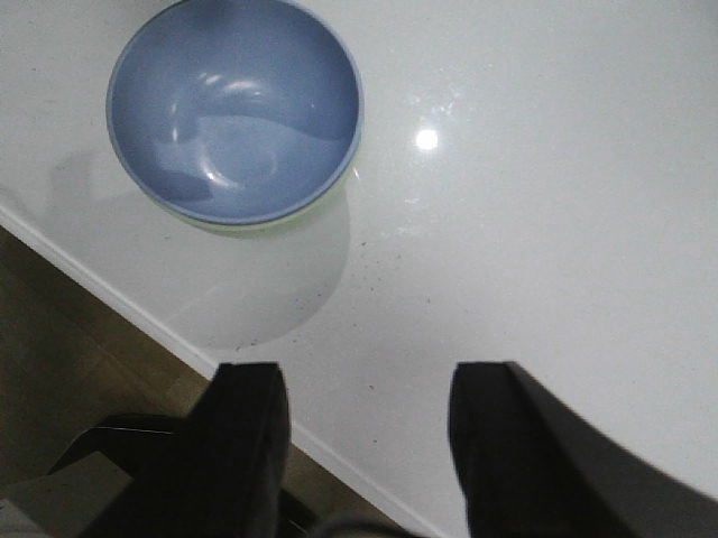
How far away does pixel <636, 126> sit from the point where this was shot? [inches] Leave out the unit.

14.8

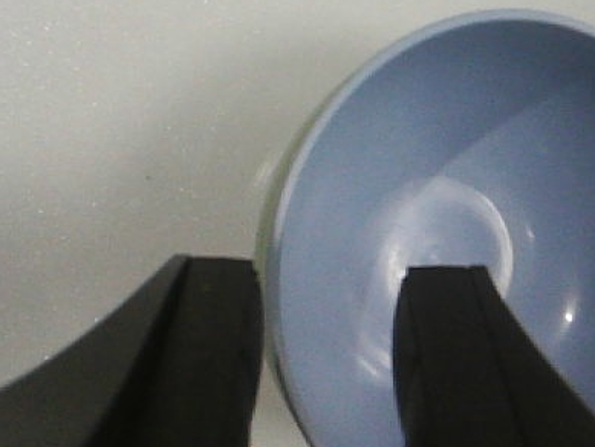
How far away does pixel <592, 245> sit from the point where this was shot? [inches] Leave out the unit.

9.4

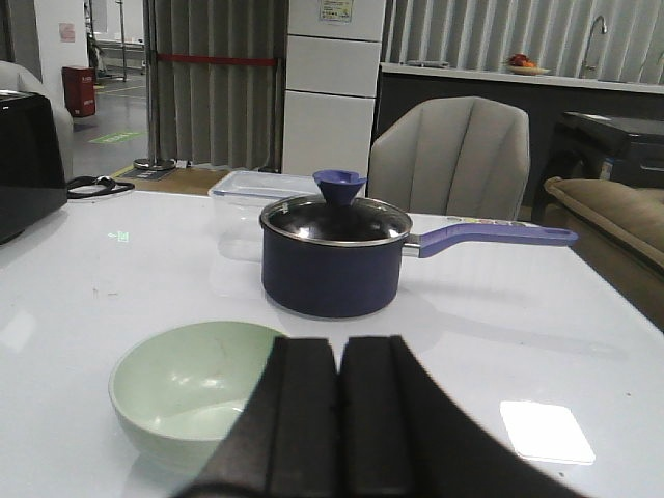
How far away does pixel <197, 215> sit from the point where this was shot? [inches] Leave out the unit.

32.6

